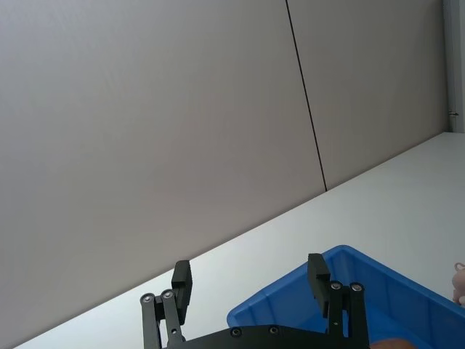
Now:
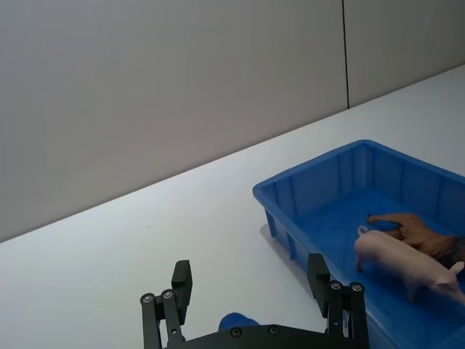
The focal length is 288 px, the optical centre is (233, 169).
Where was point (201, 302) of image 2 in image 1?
out of view
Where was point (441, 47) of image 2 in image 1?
[405, 126]
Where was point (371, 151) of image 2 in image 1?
[351, 259]
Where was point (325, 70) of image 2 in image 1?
[299, 157]
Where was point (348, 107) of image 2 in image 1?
[325, 189]
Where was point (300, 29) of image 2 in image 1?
[269, 122]
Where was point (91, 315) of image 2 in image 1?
out of view
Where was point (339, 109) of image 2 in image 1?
[317, 191]
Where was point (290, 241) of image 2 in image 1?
out of view
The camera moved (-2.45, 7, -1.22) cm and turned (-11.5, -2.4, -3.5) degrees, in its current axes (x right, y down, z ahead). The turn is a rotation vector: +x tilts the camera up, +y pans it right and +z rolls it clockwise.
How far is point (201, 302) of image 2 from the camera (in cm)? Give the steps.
Match in image 1: out of view, so can't triangulate
Depth ≈ 30.9 cm
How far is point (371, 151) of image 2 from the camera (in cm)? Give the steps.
Match in image 1: (351, 259)
Lens distortion: small
Corrected for the turn = (351, 259) rotated by (11.5, 2.4, 3.5) degrees = (356, 207)
Disparity in y = 207 - 151 = 56 px
Pixels from centre = 207 - 169 = 38 px
Depth = (focal length × move down - pixels from centre × move ahead) / disparity = (288 × 7 - 38 × (-1.22)) / 56 = (2016 - (-46.36)) / 56 = 2062.36 / 56 = 36.8 cm
